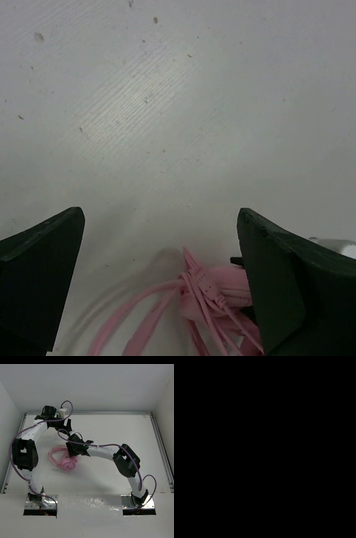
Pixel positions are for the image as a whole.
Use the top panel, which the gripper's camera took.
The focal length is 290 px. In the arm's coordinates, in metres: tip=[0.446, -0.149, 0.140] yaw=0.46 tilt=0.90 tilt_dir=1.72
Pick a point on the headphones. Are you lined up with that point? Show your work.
Headphones: at (216, 297)
Where the gripper would land, going straight down: (112, 194)
Gap right in the picture ≈ 0.066 m
Gap up in the picture ≈ -0.077 m
Picture right, in the arm's axes = (cos(yaw), sin(yaw)) = (cos(0.46), sin(0.46)) = (0.896, 0.444)
Picture up, in the arm's axes = (-sin(yaw), cos(yaw)) = (-0.444, 0.896)
Move = gap right * picture right + gap up * picture up = 0.066 * (0.896, 0.444) + (-0.077) * (-0.444, 0.896) = (0.093, -0.040) m
Target = tip + move = (0.446, -0.149) + (0.093, -0.040) = (0.539, -0.189) m
Length of the move = sqrt(0.093^2 + (-0.040)^2) = 0.101 m
Lined up (within 0.02 m)? 0.101 >= 0.02, so no
